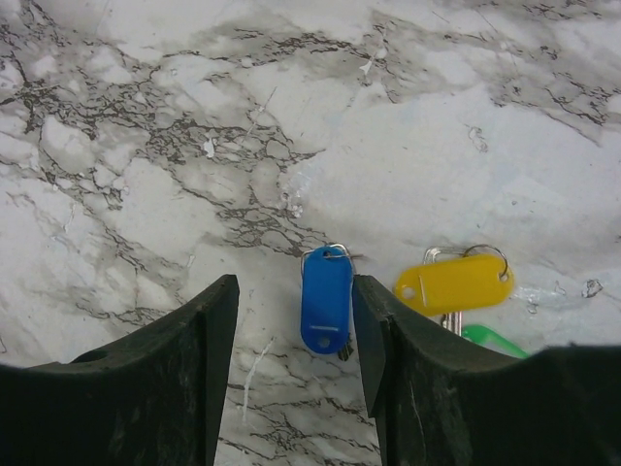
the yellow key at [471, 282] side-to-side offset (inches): right by 2.9
